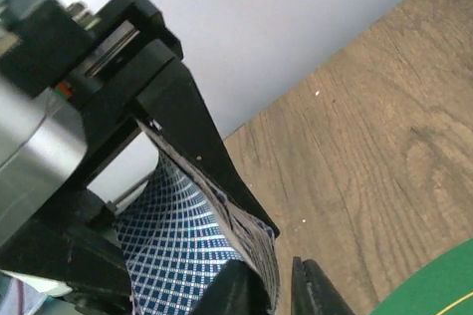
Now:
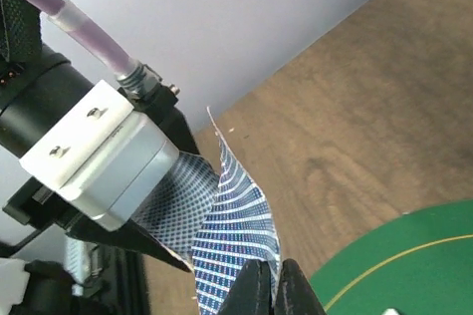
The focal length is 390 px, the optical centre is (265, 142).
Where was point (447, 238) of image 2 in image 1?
out of view
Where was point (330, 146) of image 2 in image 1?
[440, 111]
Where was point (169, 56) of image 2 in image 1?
[249, 9]
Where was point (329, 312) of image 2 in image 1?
out of view
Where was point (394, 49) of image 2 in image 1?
out of view
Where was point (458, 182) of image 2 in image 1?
out of view
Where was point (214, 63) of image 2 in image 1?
[300, 16]
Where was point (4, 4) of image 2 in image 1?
out of view
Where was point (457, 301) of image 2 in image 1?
out of view
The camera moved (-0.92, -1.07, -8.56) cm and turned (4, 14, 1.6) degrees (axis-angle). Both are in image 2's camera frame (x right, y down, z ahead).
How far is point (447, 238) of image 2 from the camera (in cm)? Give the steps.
Match in image 1: out of view, so can't triangulate
Estimated depth ≈ 36.1 cm
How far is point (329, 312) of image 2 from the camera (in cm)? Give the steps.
Match in image 1: out of view, so can't triangulate
Estimated depth ≈ 38.0 cm
